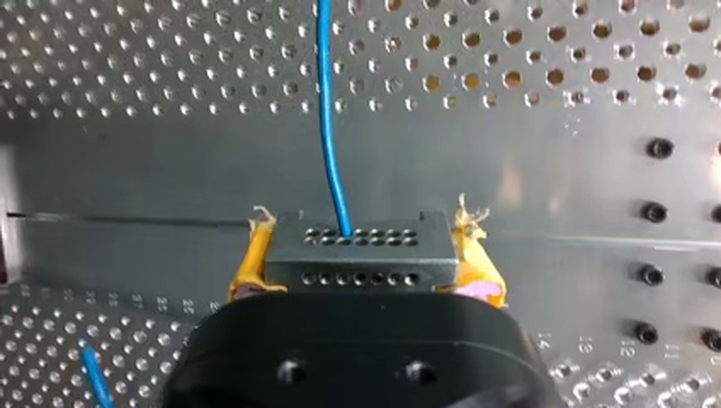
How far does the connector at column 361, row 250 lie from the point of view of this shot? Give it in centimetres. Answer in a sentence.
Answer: From the lens, the connector at column 361, row 250 is about 11.2 centimetres away.
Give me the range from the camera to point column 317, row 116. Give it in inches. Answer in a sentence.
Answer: Measured from the camera, point column 317, row 116 is 11.3 inches away.
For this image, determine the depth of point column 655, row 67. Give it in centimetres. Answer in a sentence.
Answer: Looking through the camera, point column 655, row 67 is about 23.6 centimetres away.
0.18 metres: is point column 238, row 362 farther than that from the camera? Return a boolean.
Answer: False
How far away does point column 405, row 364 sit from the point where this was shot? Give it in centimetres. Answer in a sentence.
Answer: Measured from the camera, point column 405, row 364 is 7.2 centimetres away.
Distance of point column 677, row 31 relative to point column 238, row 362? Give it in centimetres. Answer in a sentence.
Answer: distance from point column 238, row 362 to point column 677, row 31 is roughly 24.8 centimetres
